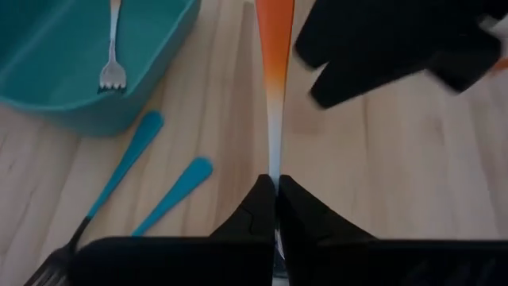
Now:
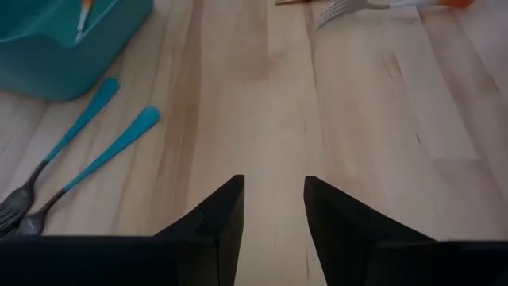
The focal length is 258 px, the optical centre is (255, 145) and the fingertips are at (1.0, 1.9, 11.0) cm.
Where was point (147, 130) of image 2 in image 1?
[198, 185]
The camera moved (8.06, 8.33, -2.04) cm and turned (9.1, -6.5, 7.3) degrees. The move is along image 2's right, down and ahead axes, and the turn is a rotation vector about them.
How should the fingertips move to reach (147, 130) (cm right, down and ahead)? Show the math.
Same point in image 1: (198, 185)
Lens distortion: small
Without the rotation = (198, 185) rotated by (-9.1, 6.5, -7.3) degrees = (235, 233)
Disparity in y = 233 - 130 = 103 px
Pixels from centre = 233 - 145 = 88 px
Depth = (focal length * move down - pixels from centre * move ahead) / disparity = (258 * 8.33 - 88 * (-2.04)) / 103 = (2149.14 - (-179.52)) / 103 = 2328.66 / 103 = 22.6 cm
Right of the camera = (x - centre x) * depth / focal length = (147 - 255) * 22.6 / 258 = -9.5 cm
Down from the camera = (y - centre y) * depth / focal length = (130 - 145) * 22.6 / 258 = -1.3 cm
From the fingertips = (right, down, depth) - fingertips = (-9.5, -1.3, 22.6) - (1.0, 1.9, 11.0) = (-10.5, -3.2, 11.6) cm
Would the fingertips close on that exact spot? no
